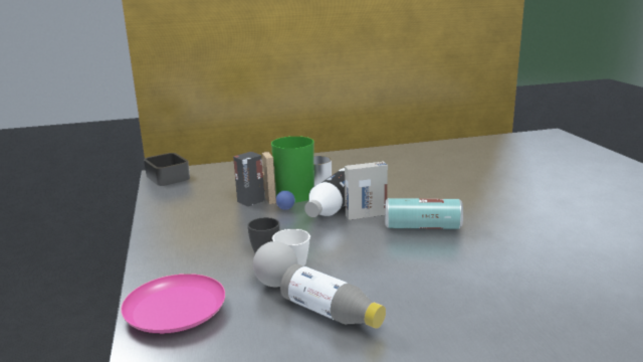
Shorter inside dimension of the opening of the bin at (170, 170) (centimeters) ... 6.7
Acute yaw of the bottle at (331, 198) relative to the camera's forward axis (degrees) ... 29
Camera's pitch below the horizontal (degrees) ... 21
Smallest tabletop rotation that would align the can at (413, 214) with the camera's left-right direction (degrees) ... 6
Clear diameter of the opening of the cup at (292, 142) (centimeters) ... 8.3
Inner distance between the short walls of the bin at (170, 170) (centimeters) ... 8.9
